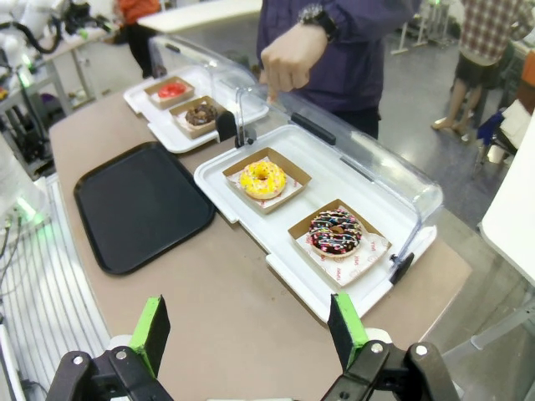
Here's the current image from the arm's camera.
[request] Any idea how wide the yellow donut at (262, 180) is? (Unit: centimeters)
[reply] 9.1 centimeters
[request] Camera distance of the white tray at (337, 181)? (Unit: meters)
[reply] 0.641 meters
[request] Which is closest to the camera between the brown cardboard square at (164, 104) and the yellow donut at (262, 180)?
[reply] the yellow donut
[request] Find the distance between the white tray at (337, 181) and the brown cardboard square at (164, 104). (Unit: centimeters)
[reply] 57.4 centimeters
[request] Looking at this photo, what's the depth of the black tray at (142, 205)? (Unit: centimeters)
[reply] 61.6 centimeters
